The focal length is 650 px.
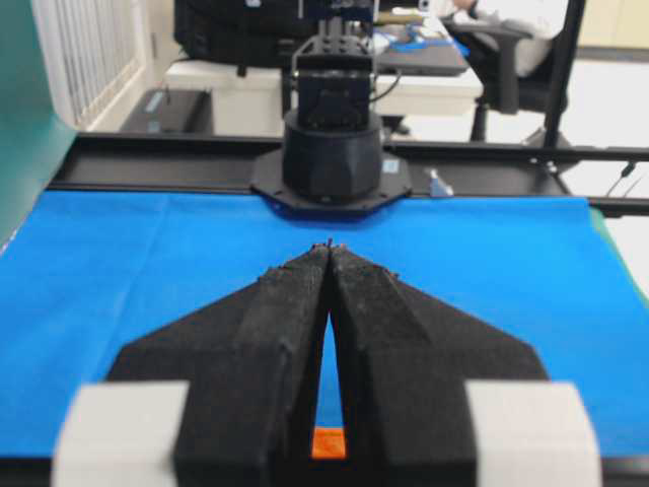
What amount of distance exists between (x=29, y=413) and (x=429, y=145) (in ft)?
2.871

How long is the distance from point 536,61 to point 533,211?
1.407 metres

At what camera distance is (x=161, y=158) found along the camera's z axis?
0.930 metres

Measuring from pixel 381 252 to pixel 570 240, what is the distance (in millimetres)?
212

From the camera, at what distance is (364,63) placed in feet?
2.322

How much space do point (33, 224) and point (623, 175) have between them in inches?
29.71

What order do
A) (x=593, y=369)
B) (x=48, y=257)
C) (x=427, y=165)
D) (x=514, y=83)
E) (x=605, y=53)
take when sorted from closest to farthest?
(x=593, y=369)
(x=48, y=257)
(x=427, y=165)
(x=514, y=83)
(x=605, y=53)

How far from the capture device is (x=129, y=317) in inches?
4.53

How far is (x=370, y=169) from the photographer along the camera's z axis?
780mm

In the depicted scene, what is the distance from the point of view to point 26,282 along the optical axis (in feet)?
2.173

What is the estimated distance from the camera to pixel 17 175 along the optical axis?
0.770 meters

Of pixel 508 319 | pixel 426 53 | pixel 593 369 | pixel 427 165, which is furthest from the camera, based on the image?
pixel 426 53

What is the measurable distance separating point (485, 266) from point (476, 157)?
0.807m

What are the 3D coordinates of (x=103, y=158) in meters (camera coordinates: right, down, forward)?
(-0.303, -0.117, 0.933)

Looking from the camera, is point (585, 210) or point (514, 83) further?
point (514, 83)

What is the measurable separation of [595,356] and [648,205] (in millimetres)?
765

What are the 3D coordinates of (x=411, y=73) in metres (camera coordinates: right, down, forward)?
(0.205, -0.348, 1.354)

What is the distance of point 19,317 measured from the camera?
102 millimetres

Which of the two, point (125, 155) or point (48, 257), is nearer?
point (48, 257)

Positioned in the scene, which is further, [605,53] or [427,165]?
[605,53]

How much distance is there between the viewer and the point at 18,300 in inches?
24.72

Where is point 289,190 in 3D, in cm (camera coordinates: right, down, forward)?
(-3.0, -6.1, 79.9)

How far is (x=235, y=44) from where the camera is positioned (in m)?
1.413
